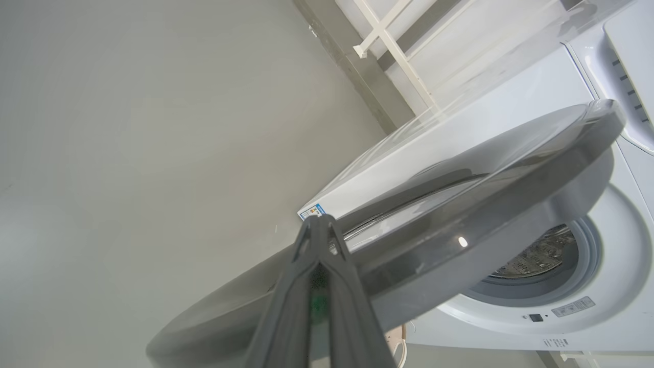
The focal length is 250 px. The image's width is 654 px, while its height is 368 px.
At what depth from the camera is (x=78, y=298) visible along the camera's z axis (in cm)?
43.4

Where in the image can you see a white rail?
(393, 46)
